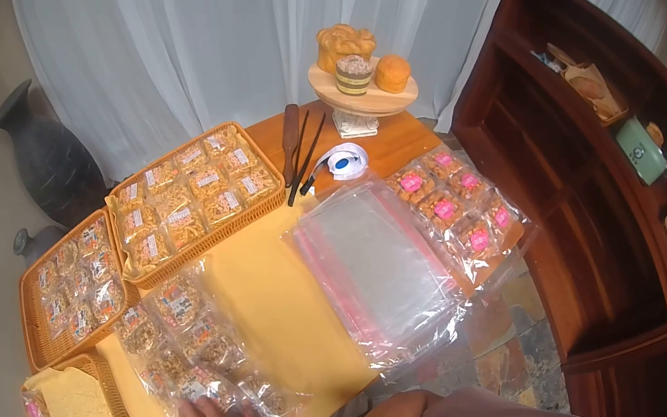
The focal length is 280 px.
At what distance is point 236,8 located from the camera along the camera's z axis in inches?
35.94

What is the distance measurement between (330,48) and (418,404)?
598 mm

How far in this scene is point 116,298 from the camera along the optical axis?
356mm

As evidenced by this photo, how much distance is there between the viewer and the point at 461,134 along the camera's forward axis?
5.927 ft

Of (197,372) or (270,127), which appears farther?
(270,127)

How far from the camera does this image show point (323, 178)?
55.9 cm

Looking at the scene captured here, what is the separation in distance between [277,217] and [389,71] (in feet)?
1.142

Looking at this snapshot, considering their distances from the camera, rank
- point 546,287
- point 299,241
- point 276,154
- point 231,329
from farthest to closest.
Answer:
1. point 546,287
2. point 276,154
3. point 299,241
4. point 231,329

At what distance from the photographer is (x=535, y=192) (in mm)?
1355

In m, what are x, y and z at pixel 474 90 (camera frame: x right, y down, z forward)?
(0.892, -0.755, 1.488)

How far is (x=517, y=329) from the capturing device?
3.466 ft

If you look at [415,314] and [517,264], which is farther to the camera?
[517,264]

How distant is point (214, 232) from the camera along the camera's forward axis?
44.5cm

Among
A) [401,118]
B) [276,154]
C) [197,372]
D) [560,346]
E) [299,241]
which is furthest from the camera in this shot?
[560,346]

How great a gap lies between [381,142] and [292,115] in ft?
0.730

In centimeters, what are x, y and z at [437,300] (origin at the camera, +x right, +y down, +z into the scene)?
(17.5, 15.3, 42.4)

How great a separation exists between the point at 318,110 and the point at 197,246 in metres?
0.433

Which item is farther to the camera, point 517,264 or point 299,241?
point 517,264

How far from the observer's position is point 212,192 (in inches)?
19.36

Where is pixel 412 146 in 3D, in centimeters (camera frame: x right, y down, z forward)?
(19.1, -15.2, 64.4)

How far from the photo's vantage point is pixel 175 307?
13.91 inches

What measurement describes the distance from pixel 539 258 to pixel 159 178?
1773 mm

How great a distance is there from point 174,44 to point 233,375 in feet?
4.195
